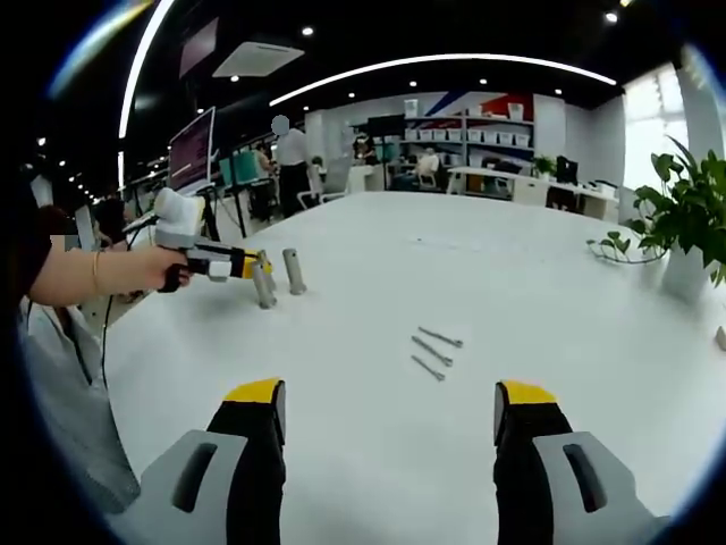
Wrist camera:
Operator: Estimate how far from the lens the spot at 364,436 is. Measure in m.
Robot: approximately 0.149 meters
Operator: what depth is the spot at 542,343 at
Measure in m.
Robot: approximately 0.208 meters
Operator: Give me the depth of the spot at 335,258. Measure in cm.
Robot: approximately 43.4 centimeters
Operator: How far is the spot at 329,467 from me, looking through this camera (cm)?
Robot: approximately 12.5 centimeters
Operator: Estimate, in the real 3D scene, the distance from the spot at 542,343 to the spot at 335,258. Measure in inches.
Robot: approximately 14.1 inches
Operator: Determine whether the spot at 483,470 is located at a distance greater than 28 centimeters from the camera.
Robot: no
